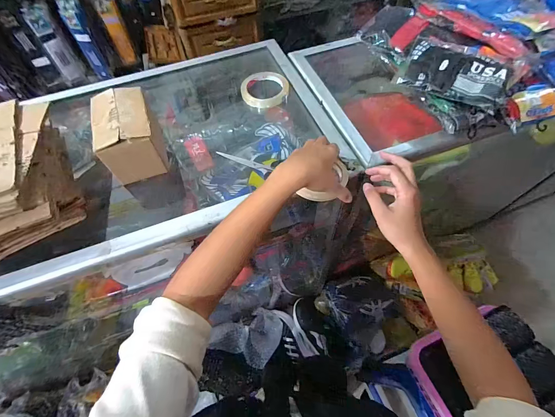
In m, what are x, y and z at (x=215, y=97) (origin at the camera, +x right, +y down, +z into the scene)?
(-0.161, -0.287, 0.725)

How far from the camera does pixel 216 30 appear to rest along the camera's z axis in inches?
56.05

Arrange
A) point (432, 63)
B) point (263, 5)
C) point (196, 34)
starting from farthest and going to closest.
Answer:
point (263, 5), point (196, 34), point (432, 63)

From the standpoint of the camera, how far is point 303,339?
3.324ft

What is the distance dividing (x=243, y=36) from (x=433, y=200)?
4.285 feet

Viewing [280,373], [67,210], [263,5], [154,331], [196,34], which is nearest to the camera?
[154,331]

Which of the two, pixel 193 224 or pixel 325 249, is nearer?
pixel 193 224

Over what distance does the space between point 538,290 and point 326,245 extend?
52.38 inches

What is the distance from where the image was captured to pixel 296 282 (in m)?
1.076

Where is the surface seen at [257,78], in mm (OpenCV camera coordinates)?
(-42, -278, 599)

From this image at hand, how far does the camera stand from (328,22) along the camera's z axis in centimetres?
174.4

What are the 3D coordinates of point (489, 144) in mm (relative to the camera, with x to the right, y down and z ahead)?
(1159, -350, 1531)

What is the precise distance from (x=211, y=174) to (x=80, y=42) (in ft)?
4.962

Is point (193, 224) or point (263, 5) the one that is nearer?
point (193, 224)

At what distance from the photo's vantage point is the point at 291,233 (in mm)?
1104

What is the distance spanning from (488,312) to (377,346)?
16.82 inches

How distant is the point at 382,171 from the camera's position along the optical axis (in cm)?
40.8

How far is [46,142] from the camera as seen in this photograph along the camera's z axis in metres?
0.447

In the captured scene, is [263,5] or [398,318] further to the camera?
[263,5]

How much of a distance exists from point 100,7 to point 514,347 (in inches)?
86.52

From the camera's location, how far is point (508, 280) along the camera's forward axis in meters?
1.617

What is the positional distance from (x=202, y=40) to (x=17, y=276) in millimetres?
1413

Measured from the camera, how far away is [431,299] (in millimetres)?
373
